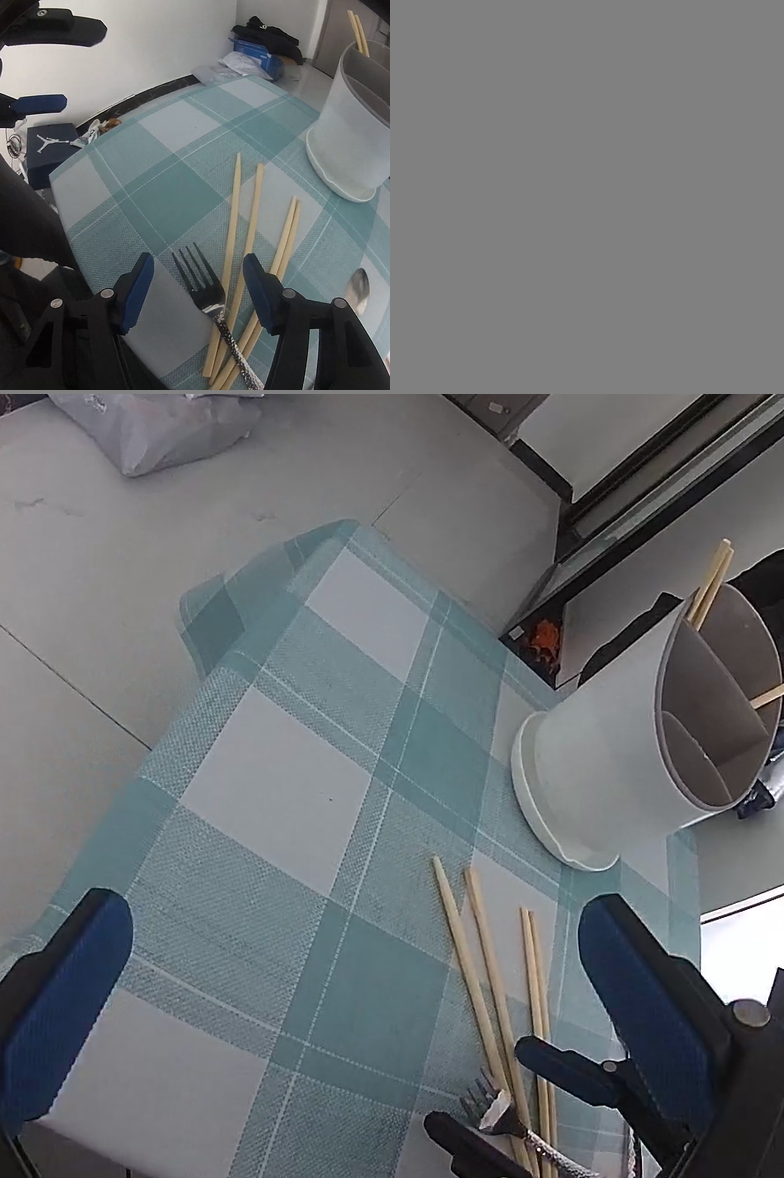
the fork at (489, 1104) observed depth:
234 mm.
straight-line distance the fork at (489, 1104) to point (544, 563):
1771 mm.
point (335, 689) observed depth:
282 mm.
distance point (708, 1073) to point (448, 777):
254 mm.
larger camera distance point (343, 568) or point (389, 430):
Point (389, 430).
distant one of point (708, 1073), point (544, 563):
Point (544, 563).
